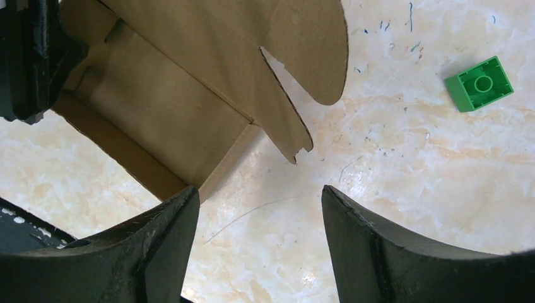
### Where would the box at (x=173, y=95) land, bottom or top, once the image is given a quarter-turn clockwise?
top

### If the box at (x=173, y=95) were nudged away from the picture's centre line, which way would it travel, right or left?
left

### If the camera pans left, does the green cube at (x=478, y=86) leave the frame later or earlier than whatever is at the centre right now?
earlier

